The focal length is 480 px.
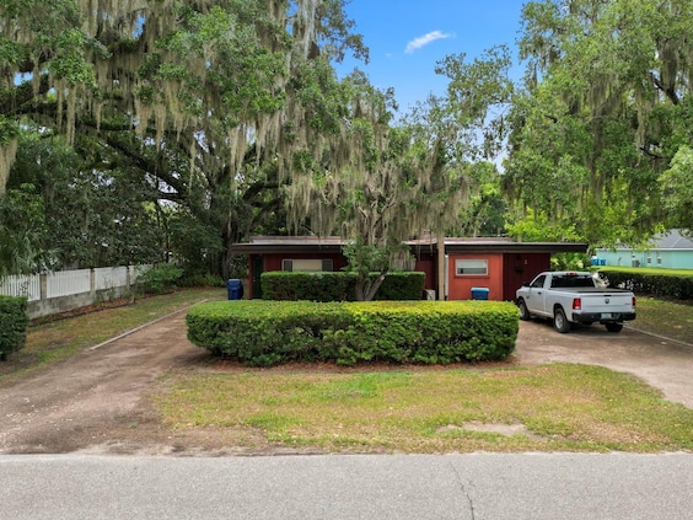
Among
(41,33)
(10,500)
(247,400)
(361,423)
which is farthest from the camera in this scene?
(41,33)

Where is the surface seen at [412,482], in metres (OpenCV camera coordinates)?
(0.52, 1.76, 3.81)

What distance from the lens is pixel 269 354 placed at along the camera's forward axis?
8314 mm

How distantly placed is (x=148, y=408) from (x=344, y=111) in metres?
7.80

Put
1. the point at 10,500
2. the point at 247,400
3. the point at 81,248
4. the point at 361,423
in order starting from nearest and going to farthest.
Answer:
the point at 10,500
the point at 361,423
the point at 247,400
the point at 81,248

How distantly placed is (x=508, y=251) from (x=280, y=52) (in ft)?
35.8

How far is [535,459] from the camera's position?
4.25m

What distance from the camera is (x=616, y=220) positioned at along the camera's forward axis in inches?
804

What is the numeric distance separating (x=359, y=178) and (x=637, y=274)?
18.9 metres

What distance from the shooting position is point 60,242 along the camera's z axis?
55.7ft

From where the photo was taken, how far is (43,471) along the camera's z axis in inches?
164

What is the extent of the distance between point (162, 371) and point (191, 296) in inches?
565

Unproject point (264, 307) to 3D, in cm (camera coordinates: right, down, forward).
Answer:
(-150, 88, 895)

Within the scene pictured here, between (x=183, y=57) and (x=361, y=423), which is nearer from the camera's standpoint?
(x=361, y=423)

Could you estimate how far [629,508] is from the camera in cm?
336

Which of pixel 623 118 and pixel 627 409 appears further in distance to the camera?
pixel 623 118

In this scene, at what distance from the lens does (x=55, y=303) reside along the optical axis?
15.5 metres

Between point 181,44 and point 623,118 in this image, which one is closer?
point 181,44

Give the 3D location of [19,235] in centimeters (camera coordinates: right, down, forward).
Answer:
(-808, -61, 1220)

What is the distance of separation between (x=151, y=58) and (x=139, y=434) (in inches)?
297

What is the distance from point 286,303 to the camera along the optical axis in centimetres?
955

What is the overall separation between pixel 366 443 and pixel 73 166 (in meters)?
16.5

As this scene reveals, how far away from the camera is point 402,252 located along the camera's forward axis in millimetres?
10820
